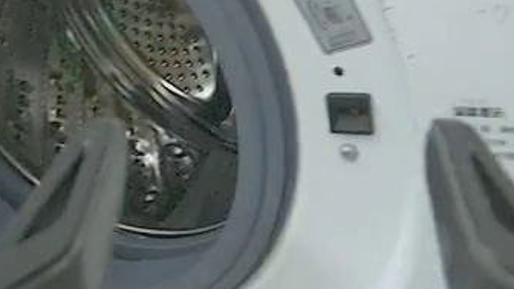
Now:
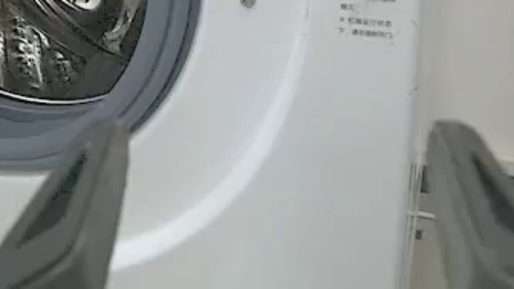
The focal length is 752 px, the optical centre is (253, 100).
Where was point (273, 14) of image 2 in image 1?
[380, 168]
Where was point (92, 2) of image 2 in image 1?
[207, 92]
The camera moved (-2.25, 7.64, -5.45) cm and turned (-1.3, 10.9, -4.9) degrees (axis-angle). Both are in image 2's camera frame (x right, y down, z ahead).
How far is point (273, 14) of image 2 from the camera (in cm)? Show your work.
Same point in image 1: (380, 168)
Lens distortion: small
With the camera's turn undone = (380, 168) rotated by (1.3, -10.9, 4.9) degrees = (230, 154)
Shift in y = 154 - 14 = 140 px
Pixels from centre = 154 - 100 = 54 px
Depth = (focal length * move down - pixels from centre * move ahead) / shift = (752 * 7.64 - 54 * (-5.45)) / 140 = (5745.28 - (-294.3)) / 140 = 6039.58 / 140 = 43.1 cm
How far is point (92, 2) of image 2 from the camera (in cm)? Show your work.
Same point in image 1: (207, 92)
Lens distortion: small
With the camera's turn undone = (207, 92) rotated by (1.3, -10.9, 4.9) degrees = (62, 64)
Shift in y = 64 - 2 = 62 px
Pixels from centre = 64 - 100 = -36 px
Depth = (focal length * move down - pixels from centre * move ahead) / shift = (752 * 7.64 - (-36) * (-5.45)) / 62 = (5745.28 - 196.2) / 62 = 5549.08 / 62 = 89.5 cm
